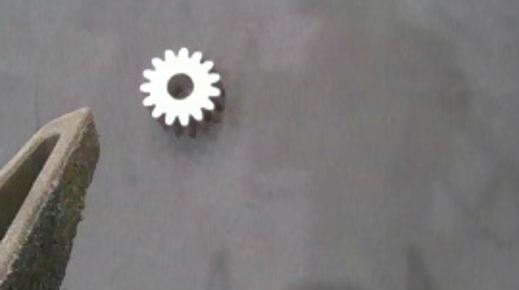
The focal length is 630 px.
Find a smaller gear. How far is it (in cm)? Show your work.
Position in the image: (185, 98)
Edge pixels: (153, 113), (214, 69)
Size in pixels = sqrt((214 - 153)^2 + (113 - 69)^2) = 75 px
Physical size ≈ 3.9 cm
Depth = focal length * physical size / size in pixels = 630 * 3.9 / 75 = 32.8 cm
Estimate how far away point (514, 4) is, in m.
0.355
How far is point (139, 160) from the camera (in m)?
0.347
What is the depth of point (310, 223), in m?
0.337
